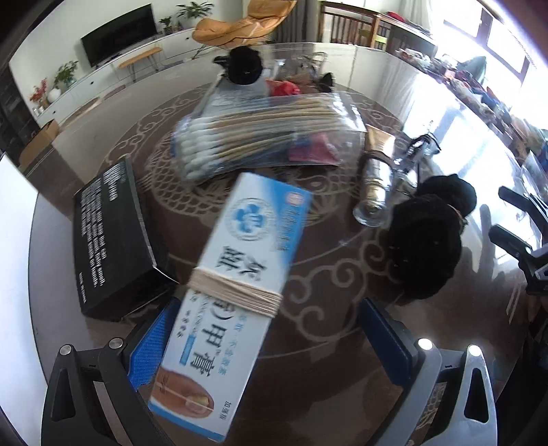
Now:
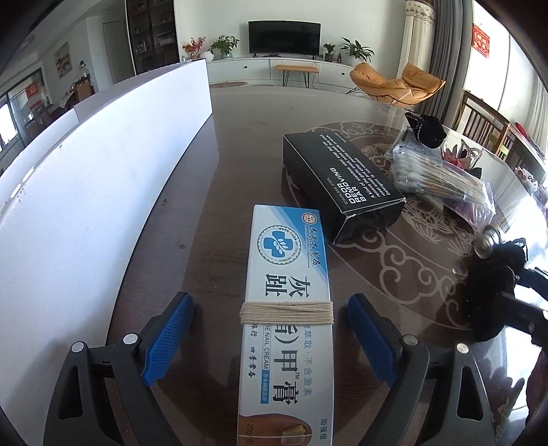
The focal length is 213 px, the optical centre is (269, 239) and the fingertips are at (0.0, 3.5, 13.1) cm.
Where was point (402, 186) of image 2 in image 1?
[190, 180]
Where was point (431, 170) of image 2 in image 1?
[230, 130]
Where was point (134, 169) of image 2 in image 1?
out of view
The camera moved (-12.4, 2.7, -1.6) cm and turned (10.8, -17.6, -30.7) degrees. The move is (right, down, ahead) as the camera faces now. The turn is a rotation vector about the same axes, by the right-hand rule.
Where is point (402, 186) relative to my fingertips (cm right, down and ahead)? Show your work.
Same point in image 1: (190, 180)
Lens distortion: too large to triangulate
Depth ~ 17.3 cm
Right of the camera ~ 12.9 cm
Down from the camera ~ -5.1 cm
From the fingertips = (right, down, depth) - fingertips = (12.9, -5.1, 17.3) - (0.0, 3.5, 13.1) = (12.9, -8.6, 4.2) cm
Between the fingers? no
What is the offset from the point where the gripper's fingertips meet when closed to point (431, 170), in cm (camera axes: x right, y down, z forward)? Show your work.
Same point in image 1: (230, 130)
Lens distortion: too large to triangulate
Depth ~ 16.8 cm
Right of the camera ~ 17.0 cm
Down from the camera ~ -7.2 cm
From the fingertips = (right, down, depth) - fingertips = (17.0, -7.2, 16.8) - (0.0, 3.5, 13.1) = (17.0, -10.7, 3.7) cm
Between the fingers? no
